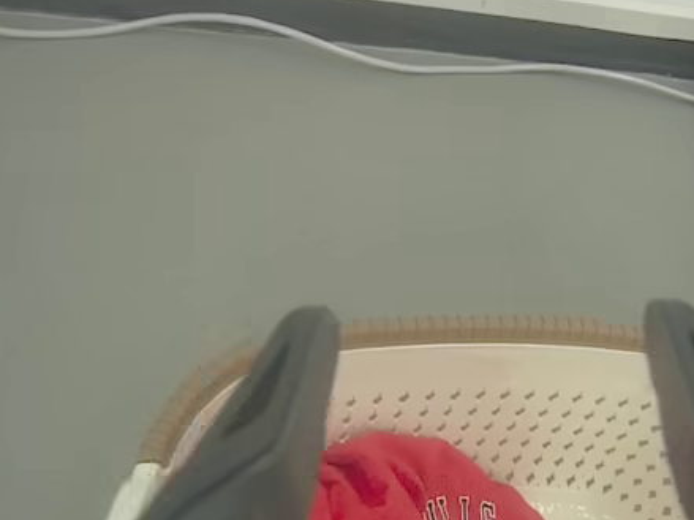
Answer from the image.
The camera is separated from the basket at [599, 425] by 40.0 cm.
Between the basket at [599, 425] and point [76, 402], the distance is 29.6 cm.
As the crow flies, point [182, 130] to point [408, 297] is 21.2 cm.
